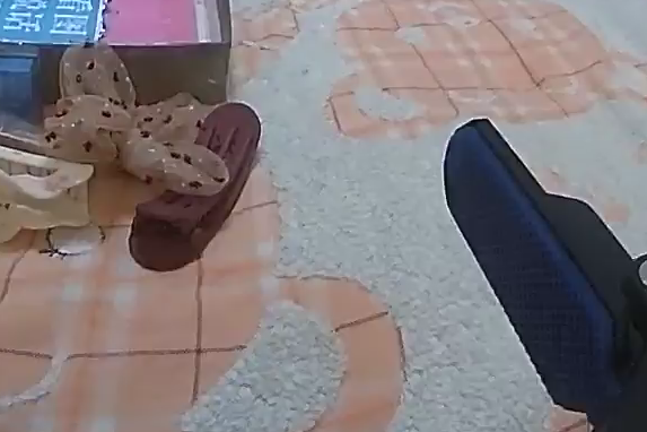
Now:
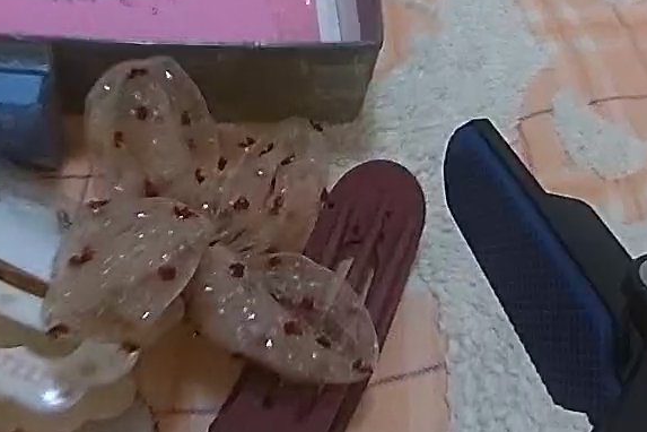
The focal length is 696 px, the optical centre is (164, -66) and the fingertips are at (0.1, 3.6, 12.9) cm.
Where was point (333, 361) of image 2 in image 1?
[203, 178]
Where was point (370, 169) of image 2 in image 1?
[227, 107]
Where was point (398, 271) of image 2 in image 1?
[245, 156]
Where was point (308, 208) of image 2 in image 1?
[189, 127]
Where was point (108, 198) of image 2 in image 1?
[72, 101]
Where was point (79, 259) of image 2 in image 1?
[55, 125]
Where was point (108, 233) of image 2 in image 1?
[72, 111]
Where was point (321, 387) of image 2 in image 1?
[197, 196]
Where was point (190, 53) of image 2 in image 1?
[117, 48]
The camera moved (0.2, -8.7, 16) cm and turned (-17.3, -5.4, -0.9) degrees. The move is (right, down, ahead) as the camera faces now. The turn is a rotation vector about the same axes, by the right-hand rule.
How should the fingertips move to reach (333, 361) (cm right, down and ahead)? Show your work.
Same point in image 1: (203, 178)
Lens distortion: too large to triangulate
Depth by eye ≈ 13.9 cm
Right of the camera ≈ 4.0 cm
Down from the camera ≈ 10.1 cm
Offset = (right, down, depth) - fingertips = (4.0, 10.1, 13.9) - (0.1, 3.6, 12.9) = (3.9, 6.5, 1.0) cm
Between the fingers? no
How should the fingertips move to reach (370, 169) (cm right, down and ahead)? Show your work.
Same point in image 1: (227, 107)
Lens distortion: significant, but it mostly cancels in the depth
Corrected for the turn = (227, 107) rotated by (17.3, 5.4, 0.9) degrees = (291, -105)
Parallax in y = -105 - 169 = -274 px
Pixels from centre = -105 - (-66) = -39 px
Depth = (focal length · move down - pixels from centre · move ahead) / parallax = (696 · (-8.7) - (-39) · 16) / (-274) = (-6055.2 - (-624)) / (-274) = -5431.2 / (-274) = 19.8 cm
Right of the camera ≈ 6.4 cm
Down from the camera ≈ 7.2 cm
Offset = (right, down, depth) - fingertips = (6.4, 7.2, 19.8) - (0.1, 3.6, 12.9) = (6.3, 3.6, 6.9) cm
Between the fingers? no
